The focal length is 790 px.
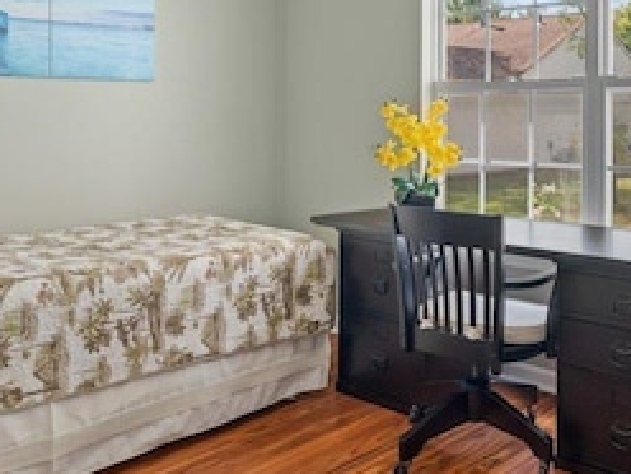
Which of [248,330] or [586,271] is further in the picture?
[248,330]

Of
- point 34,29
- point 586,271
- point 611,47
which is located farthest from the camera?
point 34,29

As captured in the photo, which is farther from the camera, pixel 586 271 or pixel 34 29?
pixel 34 29

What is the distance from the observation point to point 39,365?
108 inches

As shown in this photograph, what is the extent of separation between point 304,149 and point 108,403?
194 centimetres

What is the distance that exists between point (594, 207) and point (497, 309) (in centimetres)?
92

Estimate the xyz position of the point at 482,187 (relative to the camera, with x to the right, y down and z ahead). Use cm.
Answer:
(79, -23, 363)

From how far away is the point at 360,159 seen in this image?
4.09 meters

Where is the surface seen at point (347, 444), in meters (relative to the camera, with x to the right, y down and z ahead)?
(0.14, 0.74, 3.02)

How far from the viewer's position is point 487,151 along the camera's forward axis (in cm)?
358

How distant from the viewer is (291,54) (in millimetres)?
4471

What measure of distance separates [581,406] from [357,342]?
113 cm

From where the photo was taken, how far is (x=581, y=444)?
8.56ft

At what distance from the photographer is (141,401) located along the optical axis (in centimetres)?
299

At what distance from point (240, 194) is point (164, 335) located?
1.62 meters

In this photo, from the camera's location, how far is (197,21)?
4206 millimetres

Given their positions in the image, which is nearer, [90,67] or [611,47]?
[611,47]

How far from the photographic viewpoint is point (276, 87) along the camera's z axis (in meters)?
4.55

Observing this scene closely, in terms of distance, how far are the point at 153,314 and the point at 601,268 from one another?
1.56 m

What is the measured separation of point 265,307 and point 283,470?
0.65m

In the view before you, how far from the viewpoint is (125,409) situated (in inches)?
117

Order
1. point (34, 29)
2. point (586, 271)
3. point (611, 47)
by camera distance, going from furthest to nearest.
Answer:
point (34, 29)
point (611, 47)
point (586, 271)

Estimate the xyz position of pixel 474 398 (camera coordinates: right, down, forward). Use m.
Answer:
(0.57, 0.56, 2.81)
